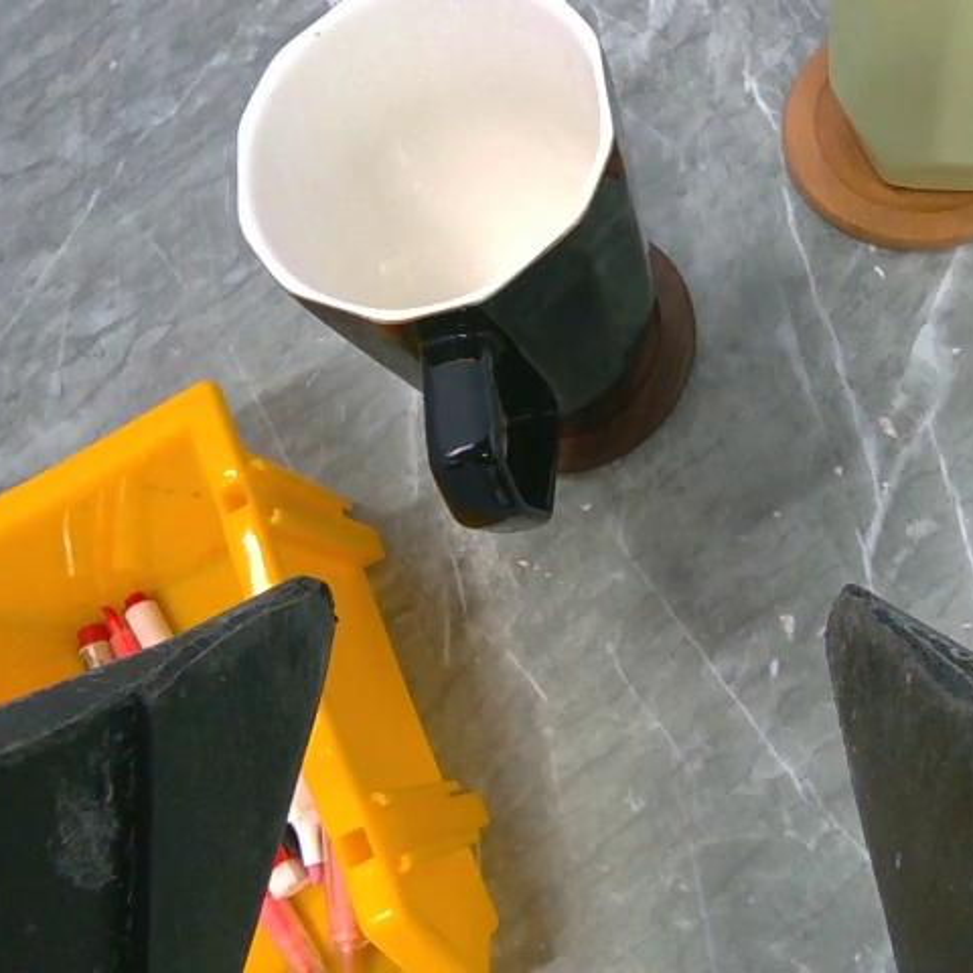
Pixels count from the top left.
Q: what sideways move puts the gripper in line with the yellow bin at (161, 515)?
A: 5.0 in left, roughly.
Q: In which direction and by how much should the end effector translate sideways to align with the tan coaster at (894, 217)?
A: 3.7 in right to line up with the tan coaster at (894, 217).
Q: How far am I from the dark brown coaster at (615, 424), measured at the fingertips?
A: Close to 5.1 in.
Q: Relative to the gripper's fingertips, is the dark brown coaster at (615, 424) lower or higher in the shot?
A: The dark brown coaster at (615, 424) is higher in the shot.
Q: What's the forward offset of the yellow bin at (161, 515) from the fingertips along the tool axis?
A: 2.9 in or so.
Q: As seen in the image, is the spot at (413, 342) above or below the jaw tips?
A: In the image, the spot at (413, 342) is above the jaw tips.
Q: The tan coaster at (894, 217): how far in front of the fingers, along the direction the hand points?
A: About 6.3 in along the axis.
